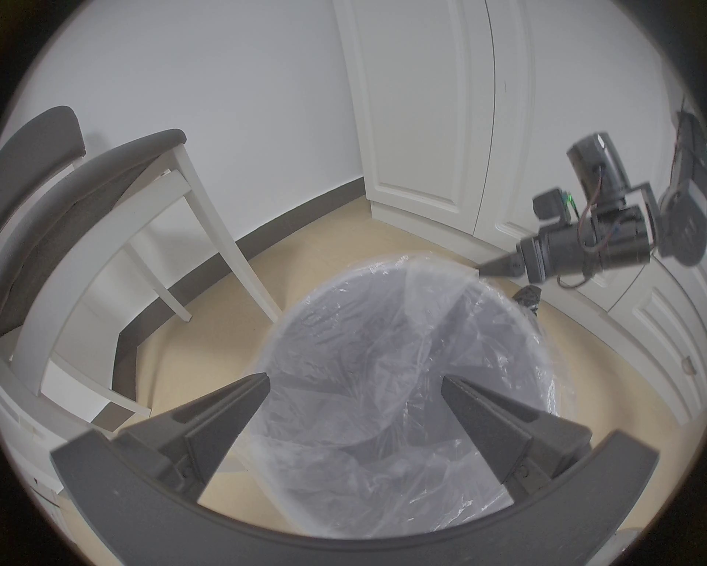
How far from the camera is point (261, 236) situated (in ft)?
2.21

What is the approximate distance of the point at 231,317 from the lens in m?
0.49

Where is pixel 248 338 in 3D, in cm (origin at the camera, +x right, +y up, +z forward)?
(-26.8, -14.1, 43.9)

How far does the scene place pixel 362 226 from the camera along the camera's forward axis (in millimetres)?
707

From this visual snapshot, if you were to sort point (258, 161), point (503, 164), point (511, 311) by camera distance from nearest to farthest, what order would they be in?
point (511, 311), point (503, 164), point (258, 161)

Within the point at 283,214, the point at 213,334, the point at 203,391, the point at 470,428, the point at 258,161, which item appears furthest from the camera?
the point at 283,214

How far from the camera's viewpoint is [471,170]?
0.34m

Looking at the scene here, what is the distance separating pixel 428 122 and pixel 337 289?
455 millimetres

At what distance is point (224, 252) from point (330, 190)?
24.04 inches

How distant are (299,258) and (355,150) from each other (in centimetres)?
55.9

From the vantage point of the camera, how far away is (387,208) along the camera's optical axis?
0.64 metres

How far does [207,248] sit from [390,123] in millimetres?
689

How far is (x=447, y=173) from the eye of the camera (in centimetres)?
39.4

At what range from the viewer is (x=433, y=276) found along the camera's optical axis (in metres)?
0.17

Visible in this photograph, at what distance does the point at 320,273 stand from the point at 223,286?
1.202 ft

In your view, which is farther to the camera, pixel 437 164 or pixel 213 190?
pixel 213 190

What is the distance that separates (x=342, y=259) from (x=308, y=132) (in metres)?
0.50

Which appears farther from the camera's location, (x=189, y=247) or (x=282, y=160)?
(x=282, y=160)

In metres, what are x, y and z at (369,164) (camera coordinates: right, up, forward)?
(0.053, 0.387, 0.558)

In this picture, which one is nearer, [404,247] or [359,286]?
[359,286]

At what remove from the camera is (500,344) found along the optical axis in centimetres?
14.6

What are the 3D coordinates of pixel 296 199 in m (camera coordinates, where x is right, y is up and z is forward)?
(-0.226, 0.333, 0.700)

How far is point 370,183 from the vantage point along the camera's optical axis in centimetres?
61.2
